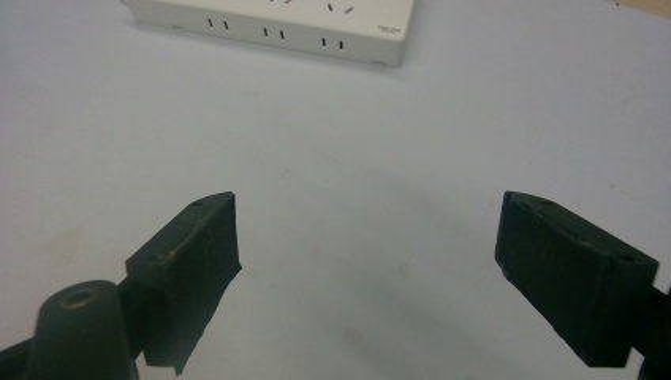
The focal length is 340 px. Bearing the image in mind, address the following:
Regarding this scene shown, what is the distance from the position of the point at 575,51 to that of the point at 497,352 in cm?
21.8

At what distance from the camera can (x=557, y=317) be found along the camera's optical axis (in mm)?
77

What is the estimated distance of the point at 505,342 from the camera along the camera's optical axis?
0.531 feet

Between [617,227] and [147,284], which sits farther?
[617,227]

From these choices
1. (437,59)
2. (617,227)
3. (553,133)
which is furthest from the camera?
(437,59)

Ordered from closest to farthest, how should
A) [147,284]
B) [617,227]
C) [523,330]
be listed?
[147,284], [523,330], [617,227]

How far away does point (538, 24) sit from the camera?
0.258 metres

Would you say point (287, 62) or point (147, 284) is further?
point (287, 62)

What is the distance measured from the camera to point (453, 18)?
264 mm

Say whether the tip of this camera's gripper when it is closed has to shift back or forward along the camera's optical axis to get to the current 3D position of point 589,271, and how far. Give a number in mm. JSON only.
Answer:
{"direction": "back", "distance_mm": 44}

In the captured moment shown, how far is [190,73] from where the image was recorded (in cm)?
24.4

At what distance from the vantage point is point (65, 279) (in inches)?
7.07

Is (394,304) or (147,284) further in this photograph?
(394,304)

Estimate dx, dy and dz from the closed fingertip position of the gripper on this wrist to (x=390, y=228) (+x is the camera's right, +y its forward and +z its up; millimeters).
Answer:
(22, 75, -13)

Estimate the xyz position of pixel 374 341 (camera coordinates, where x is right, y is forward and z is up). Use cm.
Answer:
(1.9, 16.4, -7.2)

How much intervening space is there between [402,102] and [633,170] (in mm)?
141

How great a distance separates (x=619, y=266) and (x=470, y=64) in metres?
0.210

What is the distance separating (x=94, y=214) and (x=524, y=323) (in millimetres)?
238

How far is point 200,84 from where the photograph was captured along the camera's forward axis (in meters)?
0.239

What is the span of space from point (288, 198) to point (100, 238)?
107mm

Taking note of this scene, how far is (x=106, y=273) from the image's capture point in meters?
0.181

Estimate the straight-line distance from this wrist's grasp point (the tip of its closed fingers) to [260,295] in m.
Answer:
0.089

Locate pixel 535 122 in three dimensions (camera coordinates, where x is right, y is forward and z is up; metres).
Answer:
(0.128, 0.217, 0.043)

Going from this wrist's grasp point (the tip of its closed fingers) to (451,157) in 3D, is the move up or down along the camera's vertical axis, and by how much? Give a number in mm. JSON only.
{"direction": "up", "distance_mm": 28}

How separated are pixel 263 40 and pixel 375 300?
0.646 feet

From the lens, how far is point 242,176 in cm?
20.5

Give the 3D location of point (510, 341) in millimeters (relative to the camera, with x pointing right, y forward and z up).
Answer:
(84, 162, -72)
